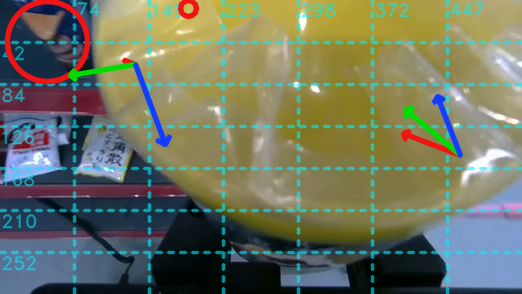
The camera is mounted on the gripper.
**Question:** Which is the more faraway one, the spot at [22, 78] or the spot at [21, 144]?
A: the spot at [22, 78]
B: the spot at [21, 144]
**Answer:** B

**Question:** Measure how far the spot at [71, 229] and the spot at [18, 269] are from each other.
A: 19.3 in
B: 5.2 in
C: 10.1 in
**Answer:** C

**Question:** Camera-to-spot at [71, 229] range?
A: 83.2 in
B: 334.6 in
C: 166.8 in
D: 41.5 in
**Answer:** D

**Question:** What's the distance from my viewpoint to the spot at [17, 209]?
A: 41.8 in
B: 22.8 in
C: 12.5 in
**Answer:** A

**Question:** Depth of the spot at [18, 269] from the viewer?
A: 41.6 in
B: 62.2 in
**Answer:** A

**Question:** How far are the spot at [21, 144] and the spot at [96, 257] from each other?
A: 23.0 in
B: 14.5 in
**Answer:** A

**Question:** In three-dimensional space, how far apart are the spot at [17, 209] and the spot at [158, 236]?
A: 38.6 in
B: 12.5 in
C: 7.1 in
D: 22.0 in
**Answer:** D

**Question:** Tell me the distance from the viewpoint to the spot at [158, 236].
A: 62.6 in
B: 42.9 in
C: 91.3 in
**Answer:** B

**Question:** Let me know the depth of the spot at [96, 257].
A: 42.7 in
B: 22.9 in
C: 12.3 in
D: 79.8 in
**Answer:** A

